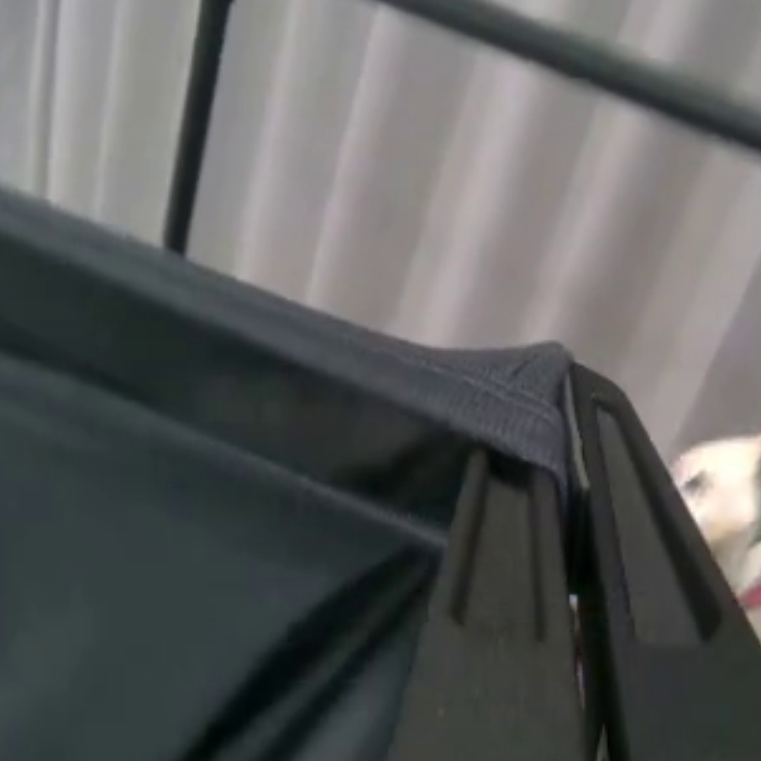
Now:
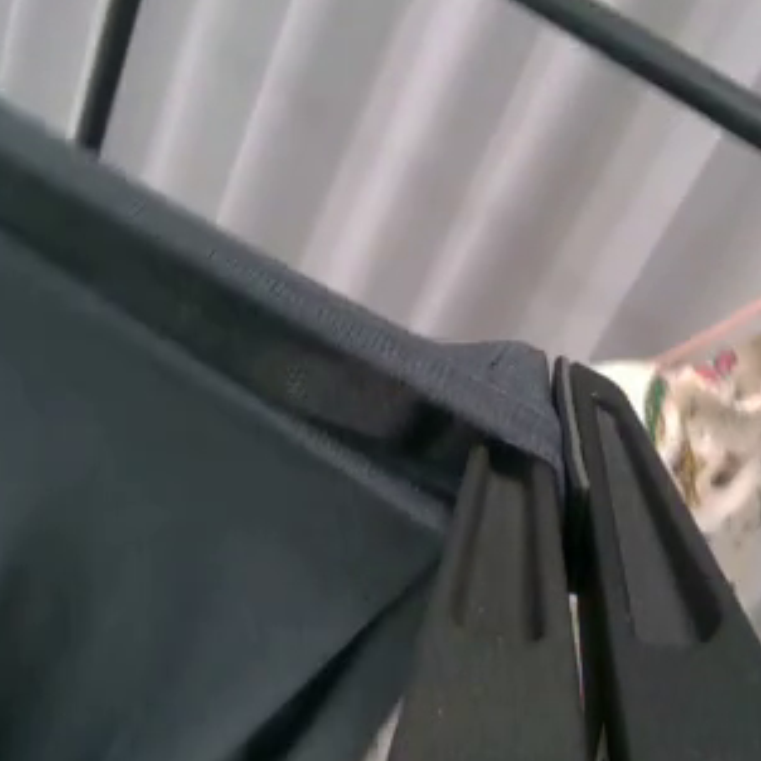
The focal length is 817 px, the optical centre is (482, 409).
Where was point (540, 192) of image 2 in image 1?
[615, 261]
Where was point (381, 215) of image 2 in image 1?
[459, 302]
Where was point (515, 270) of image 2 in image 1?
[598, 342]
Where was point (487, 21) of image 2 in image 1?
[544, 101]
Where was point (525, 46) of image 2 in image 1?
[584, 120]
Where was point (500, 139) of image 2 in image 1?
[569, 214]
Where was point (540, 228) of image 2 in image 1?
[619, 296]
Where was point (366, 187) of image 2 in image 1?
[441, 276]
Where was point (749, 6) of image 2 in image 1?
out of view
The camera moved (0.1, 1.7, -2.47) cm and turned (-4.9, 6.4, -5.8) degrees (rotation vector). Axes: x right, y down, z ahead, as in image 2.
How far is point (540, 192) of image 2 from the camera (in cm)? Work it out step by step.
Same point in image 1: (615, 261)
Lens distortion: small
With the camera's turn undone = (615, 261) rotated by (4.9, -6.4, 5.8) degrees = (542, 200)
Disparity in y = 200 − 192 = 8 px, too small to triangulate
Depth by eye ≈ 118.2 cm
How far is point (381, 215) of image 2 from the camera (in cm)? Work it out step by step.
Same point in image 1: (459, 302)
Lens distortion: small
With the camera's turn undone = (459, 302) rotated by (4.9, -6.4, 5.8) degrees = (381, 222)
Disparity in y = 222 − 215 = 7 px, too small to triangulate
Depth by eye ≈ 130.7 cm
